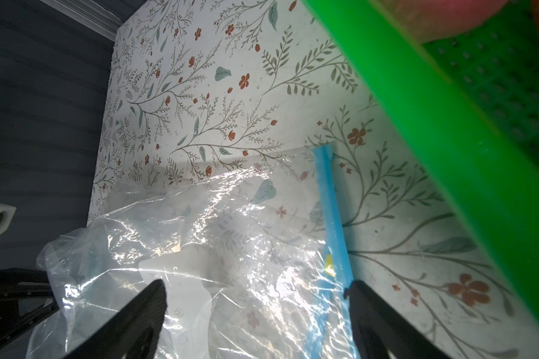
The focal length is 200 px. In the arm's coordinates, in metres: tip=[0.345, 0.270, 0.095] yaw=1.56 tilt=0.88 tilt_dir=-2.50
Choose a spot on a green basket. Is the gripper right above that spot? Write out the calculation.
Green basket: pixel (471, 75)
Going straight down, the gripper lands at: (322, 262)
Gap right in the picture ≈ 0.098 m
Gap up in the picture ≈ 0.108 m
Picture right, in the arm's axes = (cos(yaw), sin(yaw)) = (cos(1.56), sin(1.56)) = (0.011, 1.000)
Picture up, in the arm's axes = (-sin(yaw), cos(yaw)) = (-1.000, 0.011)
Move = gap right × picture right + gap up × picture up = 0.098 × (0.011, 1.000) + 0.108 × (-1.000, 0.011) = (-0.107, 0.099) m
New position = tip + move = (0.345, 0.270) + (-0.107, 0.099) = (0.238, 0.369) m
Distance to move = √((-0.107)² + 0.099²) = 0.146 m
Lined up (within 0.02 m)? 0.146 ≥ 0.02, so no
